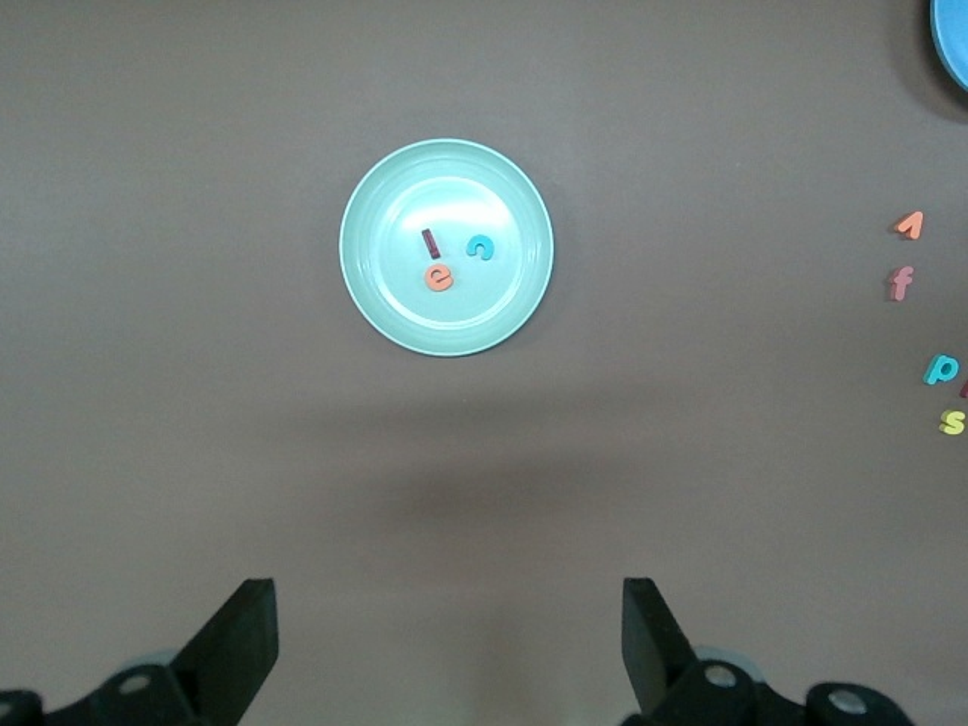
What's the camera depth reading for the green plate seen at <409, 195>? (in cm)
55.2 cm
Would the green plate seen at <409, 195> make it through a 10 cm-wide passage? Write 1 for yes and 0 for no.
0
